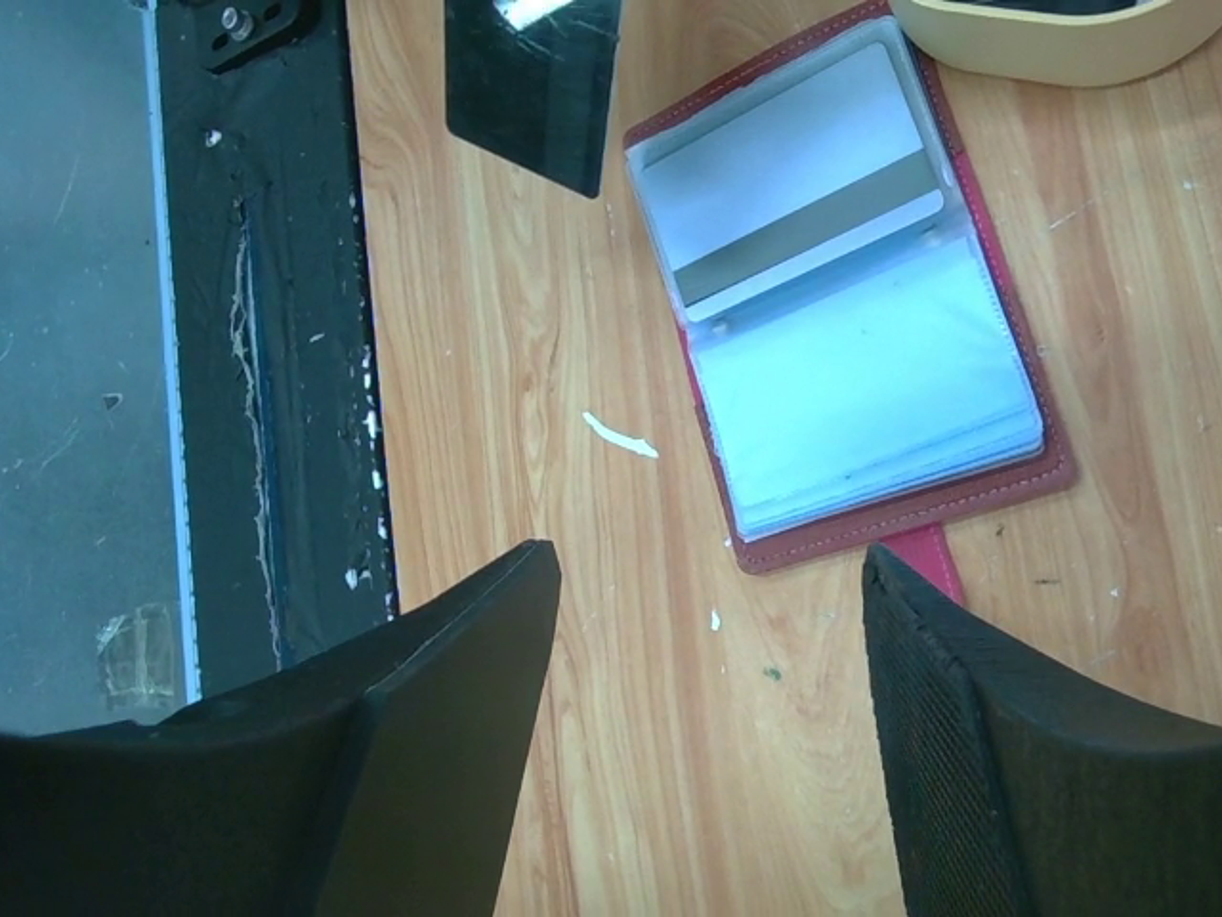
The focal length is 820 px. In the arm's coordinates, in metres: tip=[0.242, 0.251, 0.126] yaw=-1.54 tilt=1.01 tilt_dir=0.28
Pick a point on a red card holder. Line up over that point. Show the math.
Red card holder: at (1007, 486)
Spot straight below the gripper: (850, 548)
Gap right in the picture: about 0.047 m
Gap up in the picture: about 0.019 m
Picture right, in the arm's axes = (cos(yaw), sin(yaw)) = (cos(-1.54), sin(-1.54)) = (0.031, -1.000)
Picture up, in the arm's axes = (-sin(yaw), cos(yaw)) = (1.000, 0.031)
Move = gap right * picture right + gap up * picture up = 0.047 * (0.031, -1.000) + 0.019 * (1.000, 0.031) = (0.020, -0.046) m
New position = tip + move = (0.242, 0.251) + (0.020, -0.046) = (0.262, 0.205) m
Length of the move = sqrt(0.020^2 + (-0.046)^2) = 0.050 m
Lined up already (within 0.02 m)? 0.050 >= 0.02, so no
